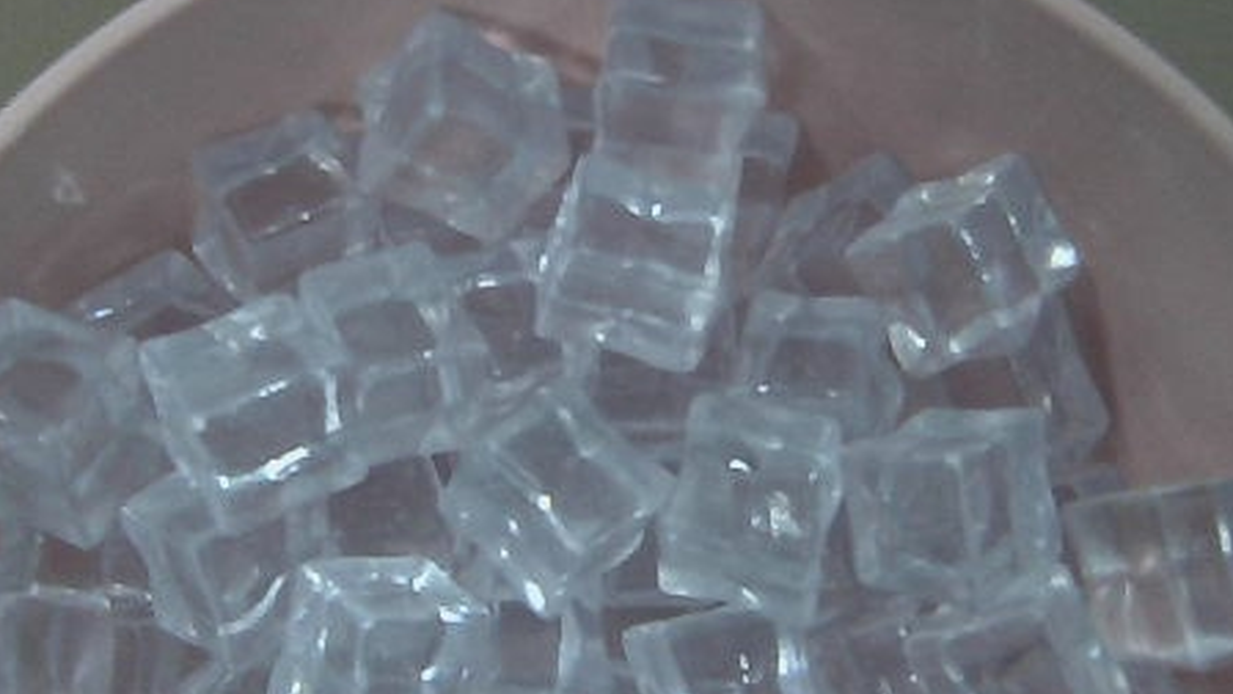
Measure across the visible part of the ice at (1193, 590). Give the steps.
True size ≈ 2.5 cm
Opposite edges: (1171, 486), (1209, 666)
Size in pixels = √((1209 − 1171)² + (666 − 486)²) = 184 px
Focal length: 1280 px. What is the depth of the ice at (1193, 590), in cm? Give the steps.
Distance = focal length × true size ÷ size in pixels = 1280 × 2.5 ÷ 184 = 17.4 cm
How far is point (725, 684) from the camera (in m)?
0.182
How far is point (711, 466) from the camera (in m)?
0.184
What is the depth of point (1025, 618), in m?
0.177
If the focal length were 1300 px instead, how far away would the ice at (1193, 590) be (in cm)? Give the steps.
Distance = focal length × true size ÷ size in pixels = 1300 × 2.5 ÷ 184 = 17.7 cm
